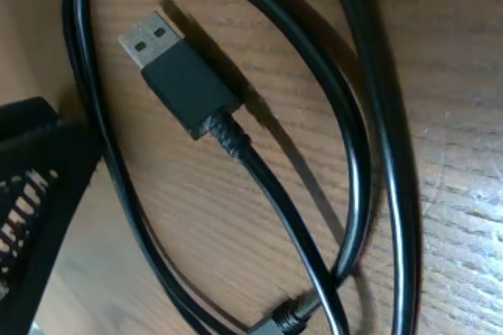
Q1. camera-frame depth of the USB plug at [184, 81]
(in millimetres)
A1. I'd say 114 mm.

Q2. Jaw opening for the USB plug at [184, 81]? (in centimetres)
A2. Maybe 1.3 cm.

